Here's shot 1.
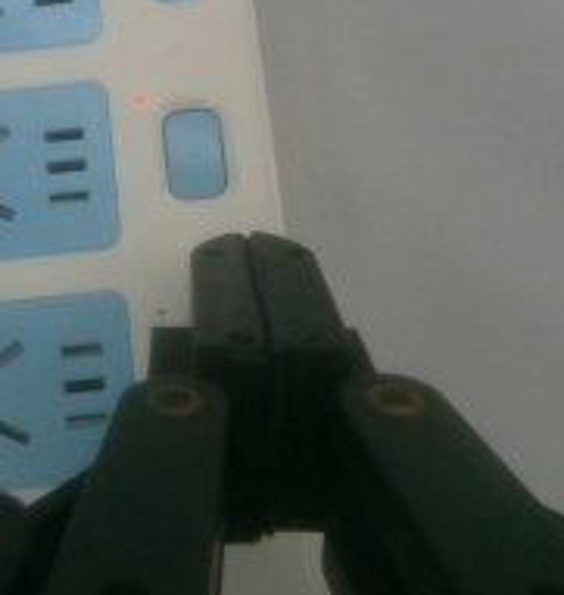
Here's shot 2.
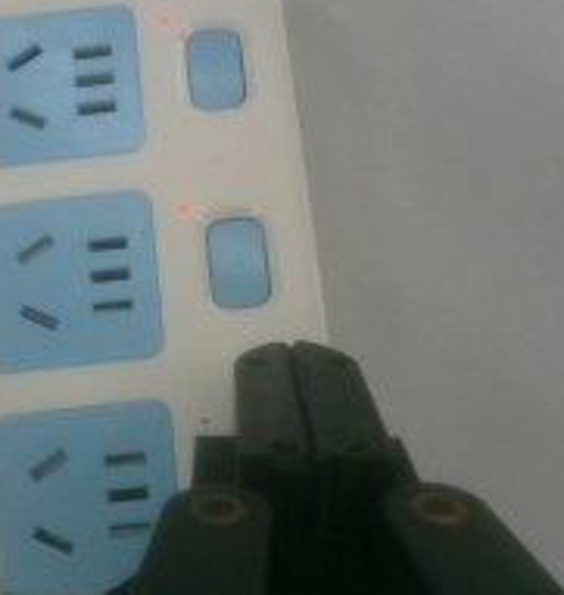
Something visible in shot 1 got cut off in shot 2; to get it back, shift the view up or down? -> down
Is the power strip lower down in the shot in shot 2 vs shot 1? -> yes
